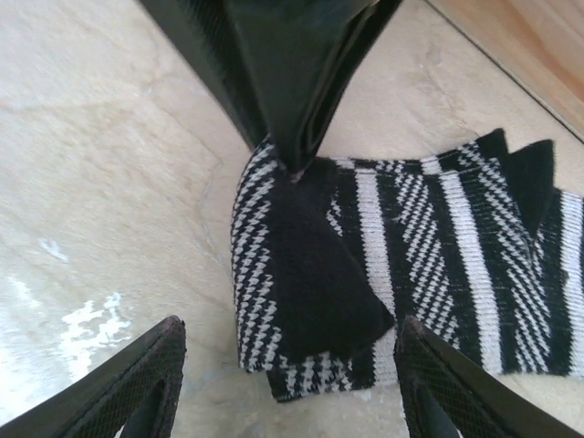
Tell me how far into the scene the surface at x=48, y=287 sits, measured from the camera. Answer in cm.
11.9 centimetres
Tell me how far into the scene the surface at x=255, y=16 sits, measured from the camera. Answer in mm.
62 millimetres
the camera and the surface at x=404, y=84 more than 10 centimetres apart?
yep
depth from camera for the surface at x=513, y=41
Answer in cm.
19.2 centimetres
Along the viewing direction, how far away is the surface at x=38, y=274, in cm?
12.0 centimetres
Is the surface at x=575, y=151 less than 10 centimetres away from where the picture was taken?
nope
